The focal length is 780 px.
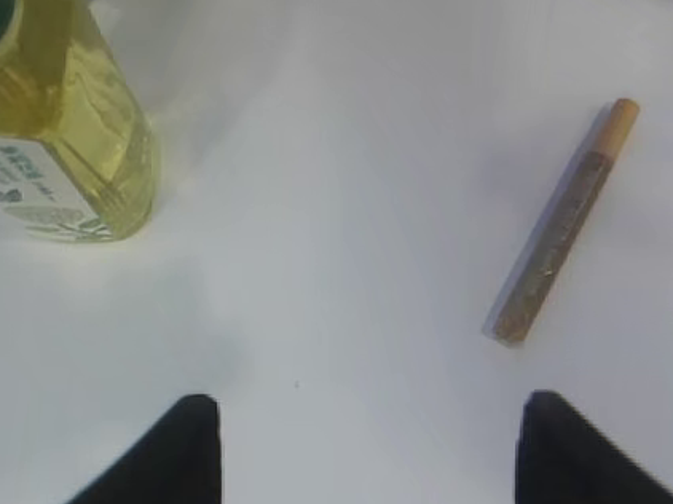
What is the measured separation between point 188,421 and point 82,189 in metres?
0.197

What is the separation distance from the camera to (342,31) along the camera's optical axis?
0.381 metres

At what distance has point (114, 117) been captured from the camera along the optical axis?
284 mm

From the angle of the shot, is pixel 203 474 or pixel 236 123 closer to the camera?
pixel 203 474

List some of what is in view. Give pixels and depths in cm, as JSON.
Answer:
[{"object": "yellow bottle", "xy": [5, 99], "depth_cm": 22.5}]

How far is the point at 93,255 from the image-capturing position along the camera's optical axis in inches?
13.79

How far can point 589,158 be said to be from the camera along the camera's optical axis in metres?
0.360

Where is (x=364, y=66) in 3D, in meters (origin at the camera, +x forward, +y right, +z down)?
(0.377, 0.013, -0.090)

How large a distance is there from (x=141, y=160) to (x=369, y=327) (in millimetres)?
120

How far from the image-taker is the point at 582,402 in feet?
1.115

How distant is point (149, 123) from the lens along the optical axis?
0.364 metres

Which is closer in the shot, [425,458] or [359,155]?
[425,458]

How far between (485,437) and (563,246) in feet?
0.299

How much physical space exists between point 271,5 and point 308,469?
21.9cm

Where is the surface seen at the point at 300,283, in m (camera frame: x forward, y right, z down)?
(0.349, -0.016, 0.014)

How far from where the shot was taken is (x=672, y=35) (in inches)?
15.16

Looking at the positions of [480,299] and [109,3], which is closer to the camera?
[480,299]

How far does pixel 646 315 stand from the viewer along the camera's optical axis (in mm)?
350
